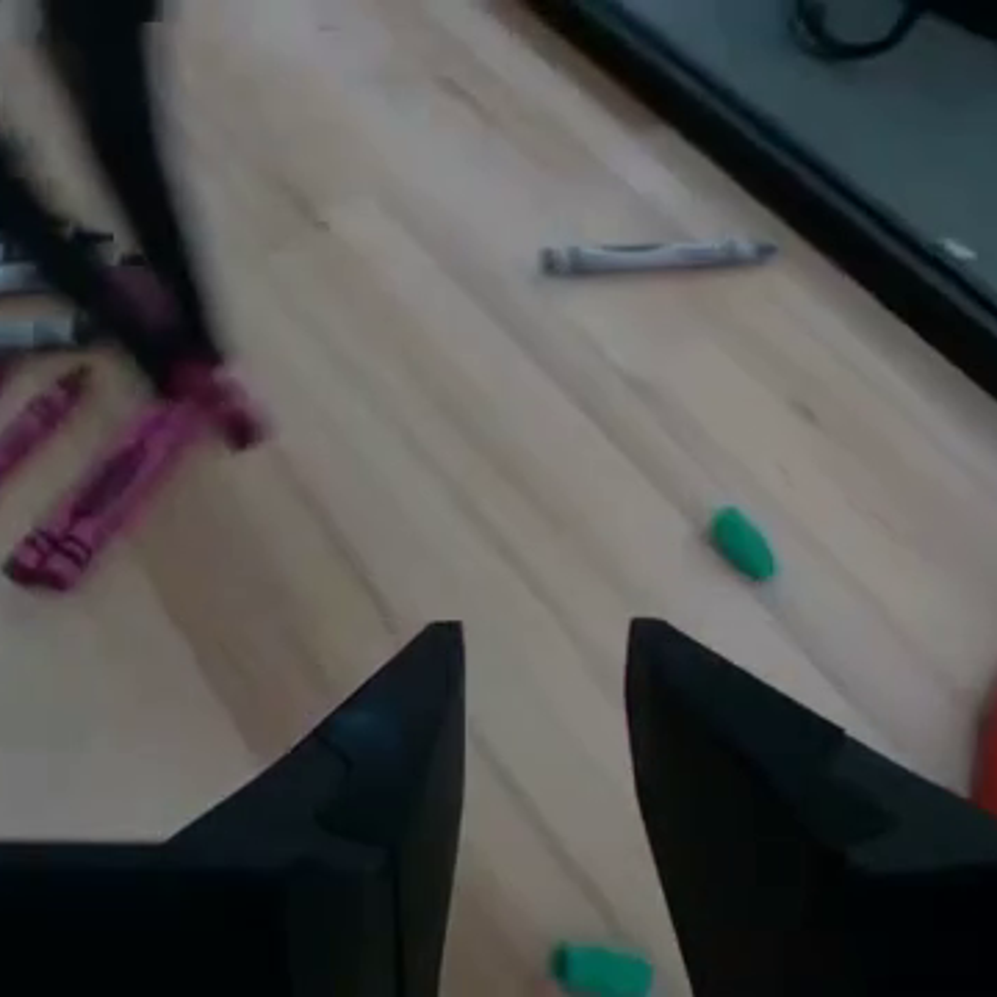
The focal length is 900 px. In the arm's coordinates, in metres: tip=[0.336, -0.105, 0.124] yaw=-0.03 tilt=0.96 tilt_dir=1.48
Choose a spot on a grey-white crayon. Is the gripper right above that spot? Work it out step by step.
Grey-white crayon: pixel (571, 261)
Going straight down, the gripper lands at: (456, 883)
Gap right in the picture ≈ 0.041 m
Gap up in the picture ≈ 0.211 m
Picture right, in the arm's axes = (cos(yaw), sin(yaw)) = (cos(-0.03), sin(-0.03)) = (1.000, -0.030)
Picture up, in the arm's axes = (-sin(yaw), cos(yaw)) = (0.030, 1.000)
Move = gap right · picture right + gap up · picture up = 0.041 · (1.000, -0.030) + 0.211 · (0.030, 1.000) = (0.047, 0.210) m
Goal = tip + move = (0.336, -0.105) + (0.047, 0.210) = (0.383, 0.105) m
Distance to move = √(0.047² + 0.210²) = 0.215 m
Lined up (within 0.02 m)? 0.215 ≥ 0.02, so no
